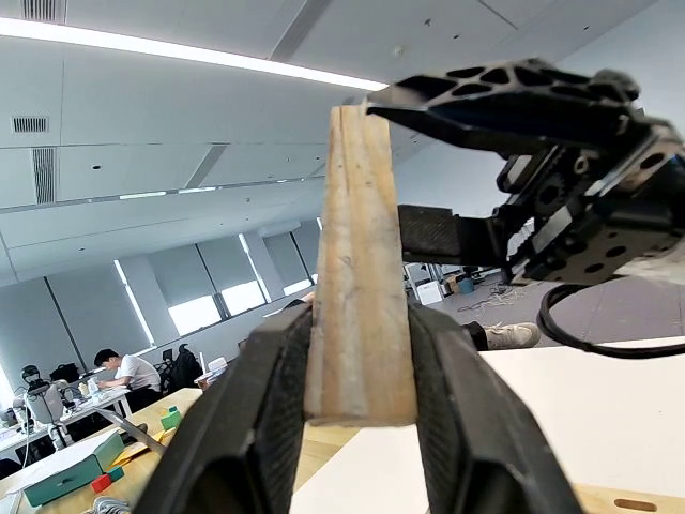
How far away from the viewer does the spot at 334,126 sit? 12.7 cm.
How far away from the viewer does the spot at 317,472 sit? 49.3 cm.
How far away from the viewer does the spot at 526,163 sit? 15.3 cm.
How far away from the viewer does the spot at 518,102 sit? 9.6 cm.
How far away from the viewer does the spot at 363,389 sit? 7.9 cm.
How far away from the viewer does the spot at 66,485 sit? 80.3 cm.
